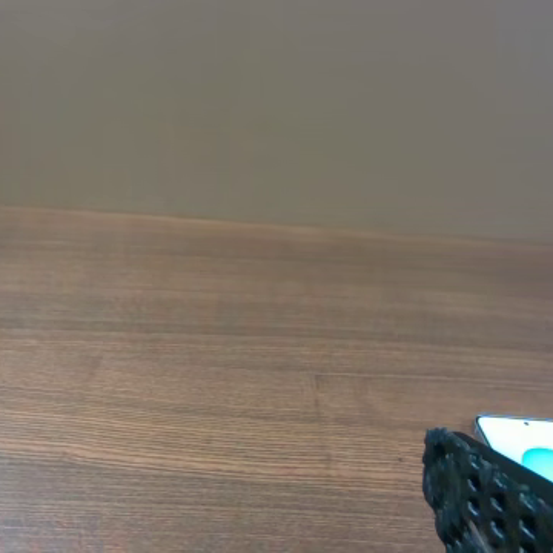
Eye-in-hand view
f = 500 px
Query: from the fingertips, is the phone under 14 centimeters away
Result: no
